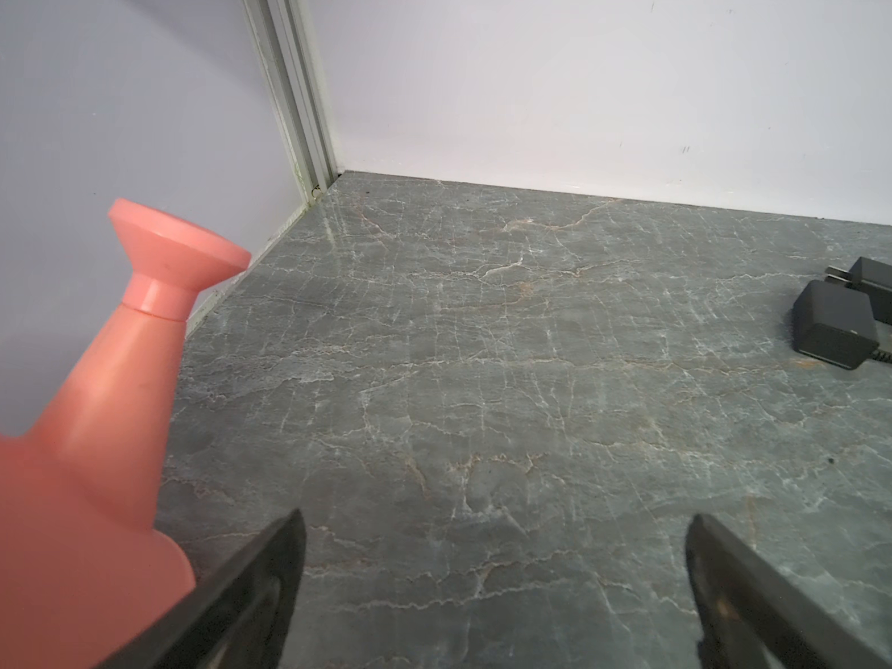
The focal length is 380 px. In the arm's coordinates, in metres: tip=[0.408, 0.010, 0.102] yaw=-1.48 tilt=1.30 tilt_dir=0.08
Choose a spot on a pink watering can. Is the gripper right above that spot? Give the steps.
Pink watering can: pixel (81, 459)
Going straight down, the gripper lands at: (478, 636)
Offset right in the image ≈ -0.127 m
Offset up in the image ≈ 0.030 m
Image right, in the arm's axes = (cos(yaw), sin(yaw)) = (cos(-1.48), sin(-1.48)) = (0.091, -0.996)
Image up, in the arm's axes = (-sin(yaw), cos(yaw)) = (0.996, 0.091)
Move = offset right · image right + offset up · image up = -0.127 · (0.091, -0.996) + 0.030 · (0.996, 0.091) = (0.018, 0.129) m
Target = tip + move = (0.408, 0.010) + (0.018, 0.129) = (0.426, 0.139) m
Distance to move = √(0.018² + 0.129²) = 0.130 m
Lined up (within 0.02 m)? 0.130 ≥ 0.02, so no
